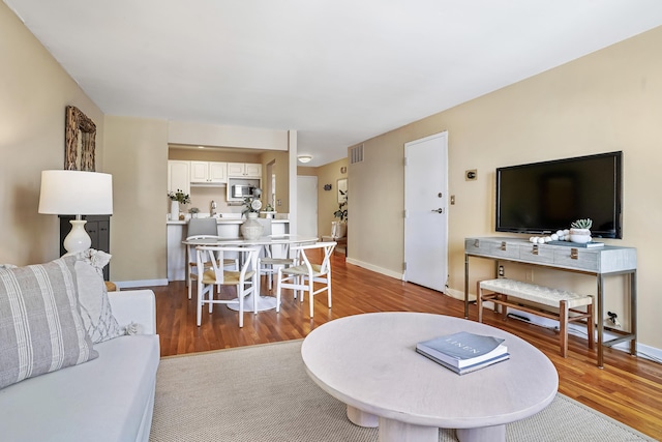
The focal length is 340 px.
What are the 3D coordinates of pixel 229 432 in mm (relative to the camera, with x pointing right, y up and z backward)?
(-469, -972, -1580)

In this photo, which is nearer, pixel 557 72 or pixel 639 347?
pixel 639 347

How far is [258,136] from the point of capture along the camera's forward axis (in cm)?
540

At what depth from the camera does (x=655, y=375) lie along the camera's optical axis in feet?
7.15

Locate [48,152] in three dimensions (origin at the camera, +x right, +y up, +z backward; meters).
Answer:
(-2.31, 0.56, -2.80)

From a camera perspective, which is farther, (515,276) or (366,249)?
(366,249)

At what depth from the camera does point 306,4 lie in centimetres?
213

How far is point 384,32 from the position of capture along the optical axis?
2459 mm

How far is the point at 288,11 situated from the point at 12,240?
241 cm

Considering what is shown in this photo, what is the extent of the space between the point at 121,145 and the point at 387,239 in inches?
161

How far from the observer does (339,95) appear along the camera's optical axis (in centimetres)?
381

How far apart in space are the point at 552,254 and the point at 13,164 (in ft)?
12.8

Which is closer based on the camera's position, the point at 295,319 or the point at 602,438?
the point at 602,438

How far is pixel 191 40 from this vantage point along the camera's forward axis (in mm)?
2584

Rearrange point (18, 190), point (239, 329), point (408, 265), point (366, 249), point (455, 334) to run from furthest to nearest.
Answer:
point (366, 249)
point (408, 265)
point (239, 329)
point (18, 190)
point (455, 334)

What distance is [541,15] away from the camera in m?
2.24

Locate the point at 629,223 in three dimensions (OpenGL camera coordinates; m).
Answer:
(2.21, -0.02, -2.54)

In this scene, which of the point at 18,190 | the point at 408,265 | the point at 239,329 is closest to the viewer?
the point at 18,190

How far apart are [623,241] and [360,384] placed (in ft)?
8.47

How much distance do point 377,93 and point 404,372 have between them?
10.4 feet

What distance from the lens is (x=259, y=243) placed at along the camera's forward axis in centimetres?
340

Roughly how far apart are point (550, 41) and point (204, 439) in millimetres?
3383

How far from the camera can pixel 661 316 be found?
2.41 m
